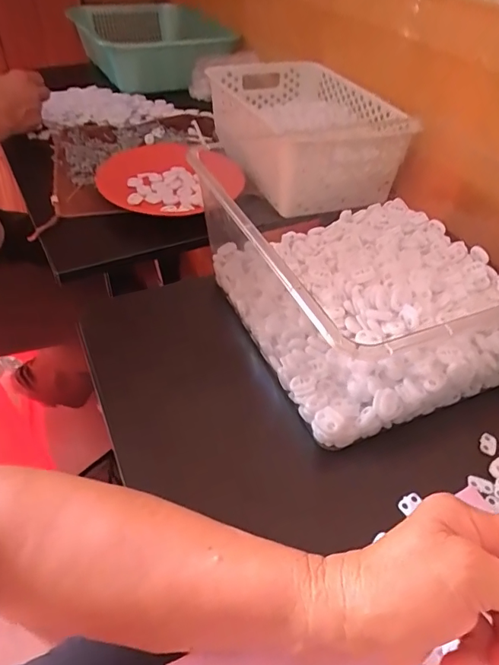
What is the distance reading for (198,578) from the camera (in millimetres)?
244

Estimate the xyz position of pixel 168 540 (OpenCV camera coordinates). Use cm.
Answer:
(-4.5, 11.7, 26.2)

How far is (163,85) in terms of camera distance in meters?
1.00

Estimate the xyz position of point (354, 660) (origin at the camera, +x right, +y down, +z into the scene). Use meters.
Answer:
(0.049, 0.155, 0.221)

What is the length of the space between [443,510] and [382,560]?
0.04 meters

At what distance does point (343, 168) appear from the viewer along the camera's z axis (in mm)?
600

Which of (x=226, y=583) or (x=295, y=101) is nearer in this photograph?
(x=226, y=583)

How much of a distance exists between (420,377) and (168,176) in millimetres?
472

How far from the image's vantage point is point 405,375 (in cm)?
37.2

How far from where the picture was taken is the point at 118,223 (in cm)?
60.3

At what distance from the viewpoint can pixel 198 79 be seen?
78.6cm

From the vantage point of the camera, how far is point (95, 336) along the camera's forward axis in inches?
22.01

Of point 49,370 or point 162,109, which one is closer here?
point 162,109

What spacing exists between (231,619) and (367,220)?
0.45m

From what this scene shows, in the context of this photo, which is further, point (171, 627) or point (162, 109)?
point (162, 109)

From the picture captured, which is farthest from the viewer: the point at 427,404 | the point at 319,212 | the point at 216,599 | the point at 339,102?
the point at 339,102

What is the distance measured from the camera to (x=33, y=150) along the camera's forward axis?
2.314ft

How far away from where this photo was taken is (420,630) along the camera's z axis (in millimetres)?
211

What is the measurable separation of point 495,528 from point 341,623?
0.09 metres

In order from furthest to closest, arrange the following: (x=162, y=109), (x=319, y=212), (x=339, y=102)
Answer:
1. (x=162, y=109)
2. (x=339, y=102)
3. (x=319, y=212)

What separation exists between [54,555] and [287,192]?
1.583ft

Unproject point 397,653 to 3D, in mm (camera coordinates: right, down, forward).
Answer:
(69, 150, 218)

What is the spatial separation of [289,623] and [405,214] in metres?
0.46
